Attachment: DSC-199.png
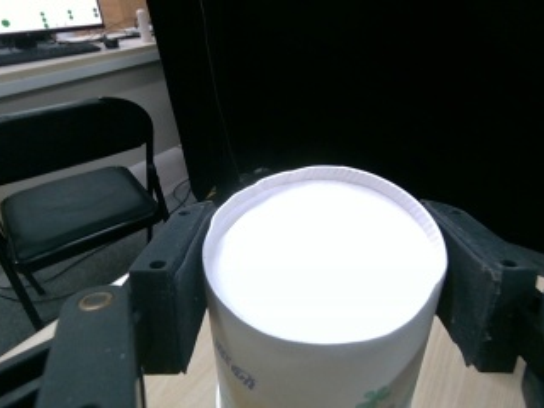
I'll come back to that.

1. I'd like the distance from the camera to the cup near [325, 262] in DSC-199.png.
~83 millimeters
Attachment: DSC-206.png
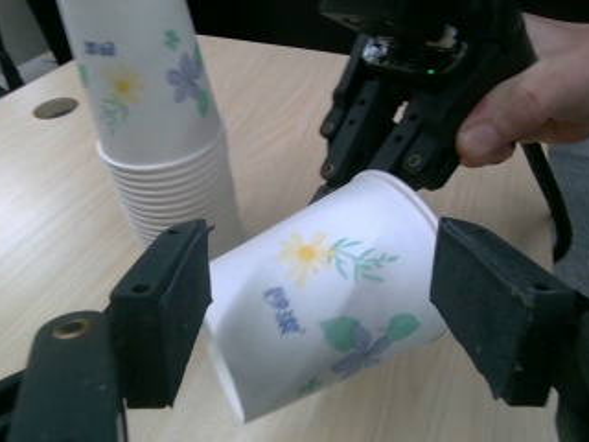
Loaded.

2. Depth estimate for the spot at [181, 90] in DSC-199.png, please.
~1467 millimeters
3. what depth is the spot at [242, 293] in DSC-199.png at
~79 millimeters
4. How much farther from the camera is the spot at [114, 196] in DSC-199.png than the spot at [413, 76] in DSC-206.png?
995 millimeters
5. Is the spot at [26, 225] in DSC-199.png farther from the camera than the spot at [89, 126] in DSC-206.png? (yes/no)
yes
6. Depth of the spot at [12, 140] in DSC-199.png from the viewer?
~816 millimeters
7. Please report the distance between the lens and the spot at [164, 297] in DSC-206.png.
~71 millimeters
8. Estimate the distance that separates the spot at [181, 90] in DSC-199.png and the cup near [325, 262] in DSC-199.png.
~1505 millimeters
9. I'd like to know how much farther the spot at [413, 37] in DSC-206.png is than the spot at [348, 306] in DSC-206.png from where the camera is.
~38 millimeters
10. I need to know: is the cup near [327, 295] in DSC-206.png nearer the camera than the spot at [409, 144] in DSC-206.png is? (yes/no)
yes
